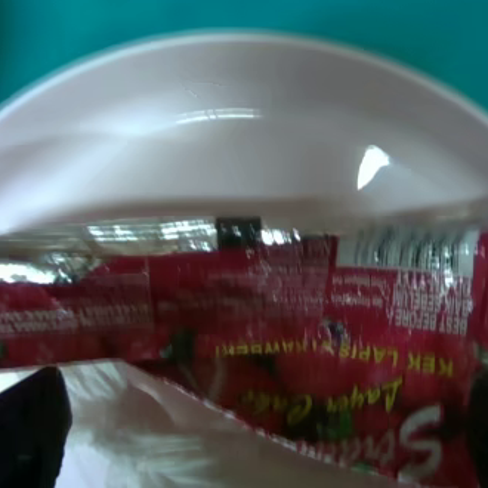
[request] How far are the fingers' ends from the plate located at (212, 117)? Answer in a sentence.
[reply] From the end effector fingertips to the plate located at (212, 117) it is 0.065 metres.
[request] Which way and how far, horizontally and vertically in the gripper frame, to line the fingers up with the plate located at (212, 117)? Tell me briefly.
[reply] Shift 0.013 metres left and 0.045 metres up.
